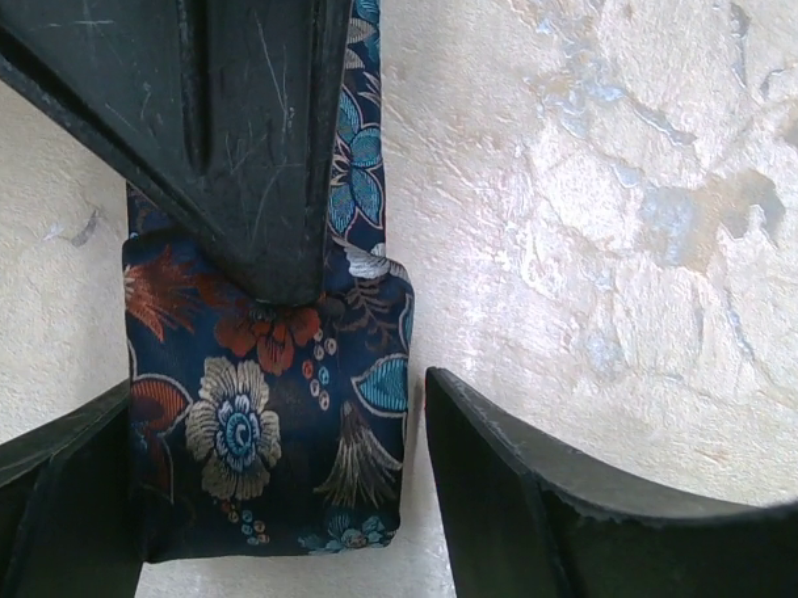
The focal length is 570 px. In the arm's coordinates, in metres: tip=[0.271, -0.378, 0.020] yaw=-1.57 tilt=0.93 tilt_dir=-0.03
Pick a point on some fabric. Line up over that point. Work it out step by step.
Fabric: at (271, 384)
Where the gripper would land: (298, 379)
Gap right in the image ≈ -0.005 m
Gap up in the image ≈ 0.002 m
Image right, in the arm's axes = (cos(yaw), sin(yaw)) = (cos(-1.57), sin(-1.57)) = (0.001, -1.000)
Image up, in the arm's axes = (-sin(yaw), cos(yaw)) = (1.000, 0.001)
Move = gap right × image right + gap up × image up = -0.005 × (0.001, -1.000) + 0.002 × (1.000, 0.001) = (0.002, 0.005) m
Target = tip + move = (0.271, -0.378) + (0.002, 0.005) = (0.273, -0.373) m
Length of the move = √(0.002² + 0.005²) = 0.005 m
Lined up to begin with (within 0.02 m)? 0.005 < 0.02, so yes
